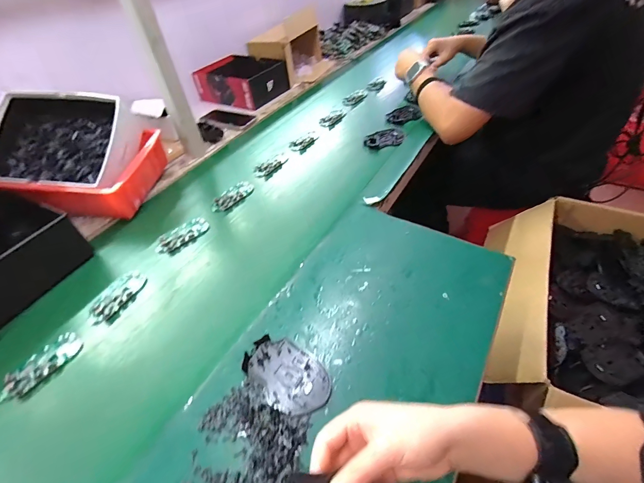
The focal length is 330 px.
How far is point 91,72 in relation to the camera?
0.816 metres

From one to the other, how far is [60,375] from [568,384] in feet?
2.803

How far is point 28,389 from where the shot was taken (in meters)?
0.427

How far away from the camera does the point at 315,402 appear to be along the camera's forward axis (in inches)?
15.48

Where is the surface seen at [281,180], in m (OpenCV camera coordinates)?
(-0.092, -0.138, 0.744)

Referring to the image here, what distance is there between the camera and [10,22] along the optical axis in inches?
26.77

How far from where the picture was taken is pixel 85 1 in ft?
2.400

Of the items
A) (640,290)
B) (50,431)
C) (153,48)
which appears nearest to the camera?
(50,431)

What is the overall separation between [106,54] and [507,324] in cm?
111.0

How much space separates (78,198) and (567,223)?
1147mm

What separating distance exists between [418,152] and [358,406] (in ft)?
1.969

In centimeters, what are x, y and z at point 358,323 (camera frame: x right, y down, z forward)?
(5.2, 11.6, 46.3)

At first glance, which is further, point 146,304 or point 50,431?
point 146,304

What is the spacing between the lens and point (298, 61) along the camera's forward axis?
4.043 feet

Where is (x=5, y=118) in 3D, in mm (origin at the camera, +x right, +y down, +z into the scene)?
(-631, -246, 650)

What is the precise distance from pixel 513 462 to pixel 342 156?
2.131 feet

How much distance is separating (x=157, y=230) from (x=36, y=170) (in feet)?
0.805

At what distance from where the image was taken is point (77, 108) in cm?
67.8

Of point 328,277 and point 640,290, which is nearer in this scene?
point 328,277

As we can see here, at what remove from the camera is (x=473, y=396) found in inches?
15.40

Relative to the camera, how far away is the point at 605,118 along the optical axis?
863 millimetres

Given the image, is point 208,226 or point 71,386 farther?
point 208,226

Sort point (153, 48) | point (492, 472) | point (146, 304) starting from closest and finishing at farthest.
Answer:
1. point (492, 472)
2. point (146, 304)
3. point (153, 48)
